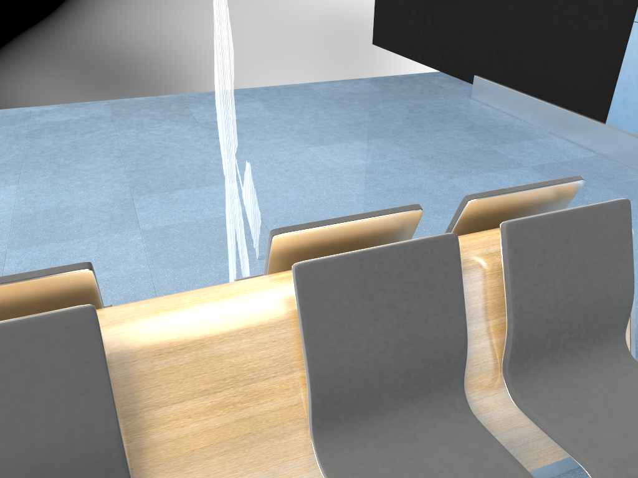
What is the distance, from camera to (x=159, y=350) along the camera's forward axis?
4.48 feet

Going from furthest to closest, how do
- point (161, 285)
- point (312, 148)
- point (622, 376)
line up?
point (312, 148) > point (161, 285) > point (622, 376)

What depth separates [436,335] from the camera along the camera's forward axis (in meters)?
1.56

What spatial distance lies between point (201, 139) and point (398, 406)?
3.72m

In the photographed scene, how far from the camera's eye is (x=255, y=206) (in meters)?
2.98

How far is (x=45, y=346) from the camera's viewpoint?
121 centimetres

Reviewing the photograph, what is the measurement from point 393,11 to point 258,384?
25.0ft

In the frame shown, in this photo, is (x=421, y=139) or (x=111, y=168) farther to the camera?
(x=421, y=139)

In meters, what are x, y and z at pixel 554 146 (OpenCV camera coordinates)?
(2.03, -0.80, 4.77)

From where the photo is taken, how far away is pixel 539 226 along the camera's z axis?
5.42ft

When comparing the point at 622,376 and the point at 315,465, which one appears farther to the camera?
the point at 622,376

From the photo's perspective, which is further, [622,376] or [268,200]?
[268,200]

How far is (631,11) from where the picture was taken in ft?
14.9

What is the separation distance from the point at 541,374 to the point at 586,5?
4.39 m

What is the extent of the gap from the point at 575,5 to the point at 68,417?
17.8ft

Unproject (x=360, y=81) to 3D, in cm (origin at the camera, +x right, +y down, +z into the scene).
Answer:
(50, -190, 667)

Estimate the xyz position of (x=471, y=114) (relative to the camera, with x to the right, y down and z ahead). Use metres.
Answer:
(1.54, -1.26, 5.57)

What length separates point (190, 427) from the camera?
1.42 m

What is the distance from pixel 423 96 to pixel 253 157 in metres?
2.55

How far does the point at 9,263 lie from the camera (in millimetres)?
3045

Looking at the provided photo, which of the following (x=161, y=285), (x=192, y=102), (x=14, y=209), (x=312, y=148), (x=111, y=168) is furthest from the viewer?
(x=192, y=102)

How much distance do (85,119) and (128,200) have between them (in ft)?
6.51

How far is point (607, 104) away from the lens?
4913 millimetres
